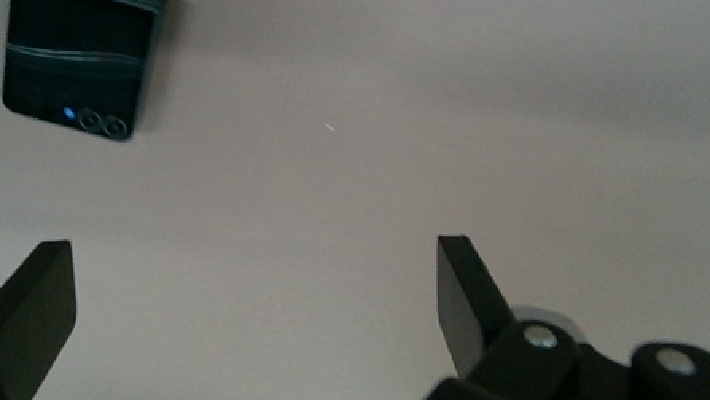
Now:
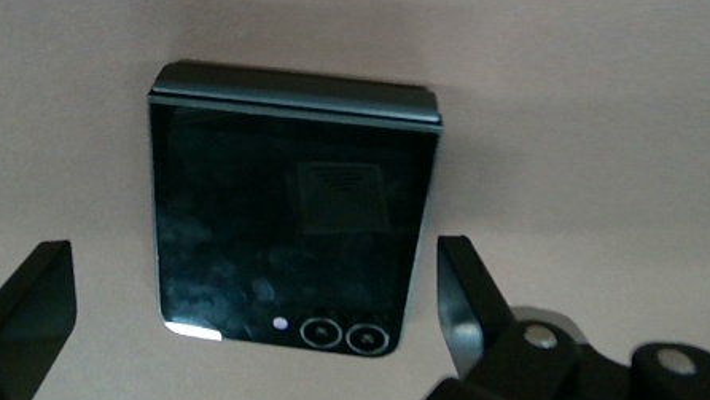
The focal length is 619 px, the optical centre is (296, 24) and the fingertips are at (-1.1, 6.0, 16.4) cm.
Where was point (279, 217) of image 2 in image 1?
[74, 46]
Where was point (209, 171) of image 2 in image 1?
[40, 15]
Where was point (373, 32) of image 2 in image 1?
out of view
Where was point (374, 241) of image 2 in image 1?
[124, 68]
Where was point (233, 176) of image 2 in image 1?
[53, 20]
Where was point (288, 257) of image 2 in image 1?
[78, 72]
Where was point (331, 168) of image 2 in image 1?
[104, 23]
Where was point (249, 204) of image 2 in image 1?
[60, 38]
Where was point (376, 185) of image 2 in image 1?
[125, 35]
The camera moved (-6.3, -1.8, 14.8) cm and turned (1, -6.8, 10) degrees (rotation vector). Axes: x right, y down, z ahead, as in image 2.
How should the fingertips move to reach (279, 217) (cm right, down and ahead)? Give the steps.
Same point in image 1: (74, 46)
Lens distortion: small
Without the rotation = (74, 46) rotated by (-1, 6.8, -10) degrees = (161, 87)
Parallax in y = 87 - 217 = -130 px
Pixels from centre = 87 - 24 = 63 px
Depth = (focal length * move down - pixels from centre * move ahead) / parallax = (619 * (-1.8) - 63 * 14.8) / (-130) = (-1114.2 - 932.4) / (-130) = -2046.6 / (-130) = 15.7 cm
Right of the camera = (x - centre x) * depth / focal length = (279 - 296) * 15.7 / 619 = -0.4 cm
Down from the camera = (y - centre y) * depth / focal length = (217 - 24) * 15.7 / 619 = 4.9 cm
Offset = (right, down, depth) - fingertips = (-0.4, 4.9, 15.7) - (-1.1, 6.0, 16.4) = (0.7, -1.1, -0.7) cm
Between the fingers? maybe
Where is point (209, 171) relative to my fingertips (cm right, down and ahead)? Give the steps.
Same point in image 1: (40, 15)
Lens distortion: small
Without the rotation = (40, 15) rotated by (-1, 6.8, -10) degrees = (125, 62)
Parallax in y = 62 - 171 = -109 px
Pixels from centre = 62 - 24 = 38 px
Depth = (focal length * move down - pixels from centre * move ahead) / parallax = (619 * (-1.8) - 38 * 14.8) / (-109) = (-1114.2 - 562.4) / (-109) = -1676.6 / (-109) = 15.4 cm
Right of the camera = (x - centre x) * depth / focal length = (209 - 296) * 15.4 / 619 = -2.2 cm
Down from the camera = (y - centre y) * depth / focal length = (171 - 24) * 15.4 / 619 = 3.7 cm
Offset = (right, down, depth) - fingertips = (-2.2, 3.7, 15.4) - (-1.1, 6.0, 16.4) = (-1.1, -2.3, -1.0) cm
Between the fingers? no
